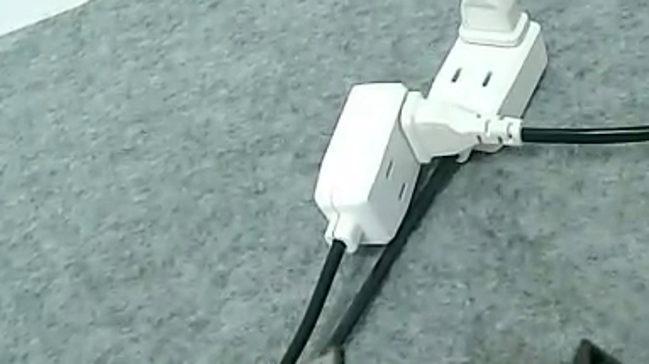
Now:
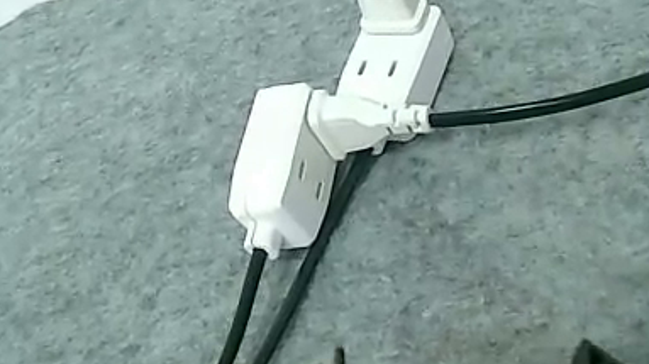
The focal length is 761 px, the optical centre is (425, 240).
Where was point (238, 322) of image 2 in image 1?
[312, 310]
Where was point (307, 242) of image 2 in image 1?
[384, 241]
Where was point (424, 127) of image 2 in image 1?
[515, 140]
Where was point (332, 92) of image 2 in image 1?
[425, 95]
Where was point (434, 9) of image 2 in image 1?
[534, 25]
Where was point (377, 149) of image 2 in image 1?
[462, 157]
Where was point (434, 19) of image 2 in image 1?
[533, 35]
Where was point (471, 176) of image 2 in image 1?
[555, 194]
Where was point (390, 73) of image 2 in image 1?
[484, 83]
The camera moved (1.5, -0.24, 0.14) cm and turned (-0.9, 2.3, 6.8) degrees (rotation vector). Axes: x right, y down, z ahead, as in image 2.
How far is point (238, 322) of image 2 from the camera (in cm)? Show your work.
Same point in image 1: (312, 310)
Lens distortion: small
Corrected for the turn = (312, 310) rotated by (0.9, -2.3, -6.8) degrees = (289, 313)
Shift in x = 289 - 238 = 51 px
Pixels from centre = 289 - 425 = -136 px
Depth = (focal length × move right - pixels from centre × move ahead) / shift = (761 × 1.5 - (-136) × 0.14) / 51 = (1141.5 - (-19.04)) / 51 = 1160.54 / 51 = 22.8 cm
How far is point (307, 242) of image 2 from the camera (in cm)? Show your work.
Same point in image 1: (384, 241)
Lens distortion: small
Corrected for the turn = (384, 241) rotated by (0.9, -2.3, -6.8) degrees = (353, 236)
Shift in x = 353 - 307 = 46 px
Pixels from centre = 353 - 425 = -72 px
Depth = (focal length × move right - pixels from centre × move ahead) / shift = (761 × 1.5 - (-72) × 0.14) / 46 = (1141.5 - (-10.08)) / 46 = 1151.58 / 46 = 25.0 cm
